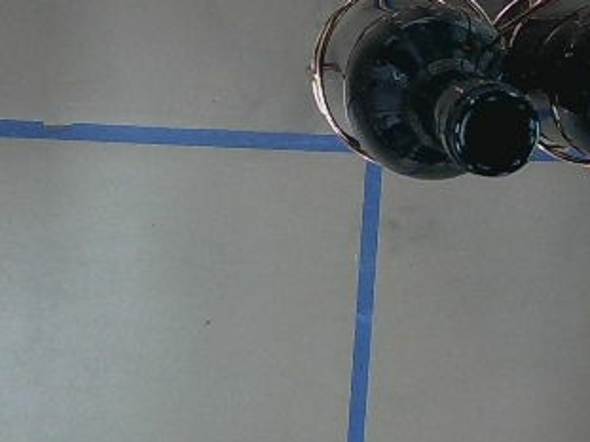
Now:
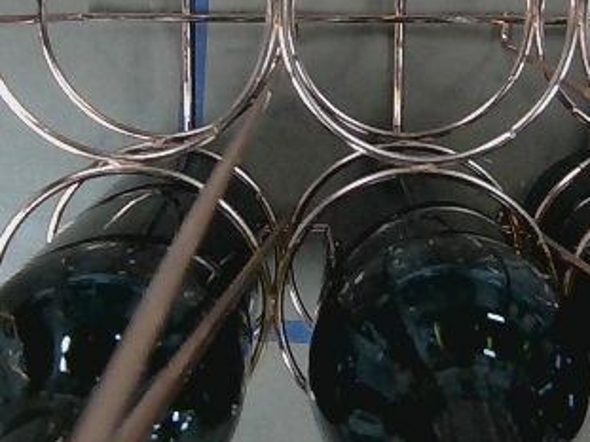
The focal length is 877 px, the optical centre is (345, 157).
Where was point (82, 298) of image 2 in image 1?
[427, 34]
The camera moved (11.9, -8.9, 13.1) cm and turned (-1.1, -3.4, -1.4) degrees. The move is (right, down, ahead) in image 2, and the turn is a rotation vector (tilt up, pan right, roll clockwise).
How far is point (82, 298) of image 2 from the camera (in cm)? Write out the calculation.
Match in image 1: (427, 34)
Lens distortion: small
With the camera's turn undone = (427, 34) rotated by (1.1, 3.4, 1.4) degrees = (483, 18)
Disparity in x = 483 - 82 = 401 px
Pixels from centre = 483 - 345 = 138 px
Depth = (focal length * move right - pixels from centre * move ahead) / disparity = (877 * 11.9 - 138 * 13.1) / 401 = (10436.3 - 1807.8) / 401 = 8628.5 / 401 = 21.5 cm
